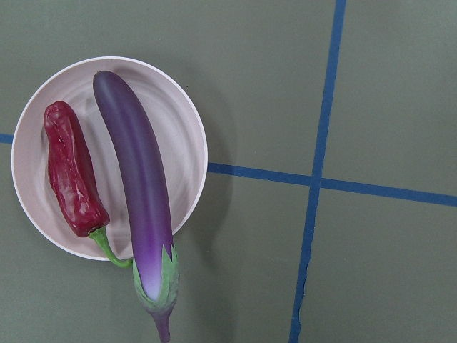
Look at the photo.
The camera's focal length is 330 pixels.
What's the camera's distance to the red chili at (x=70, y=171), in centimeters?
31.8
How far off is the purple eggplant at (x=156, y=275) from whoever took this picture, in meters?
0.276
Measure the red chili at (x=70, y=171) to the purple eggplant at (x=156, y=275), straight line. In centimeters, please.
13.3
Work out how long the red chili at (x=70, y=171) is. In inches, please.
5.2
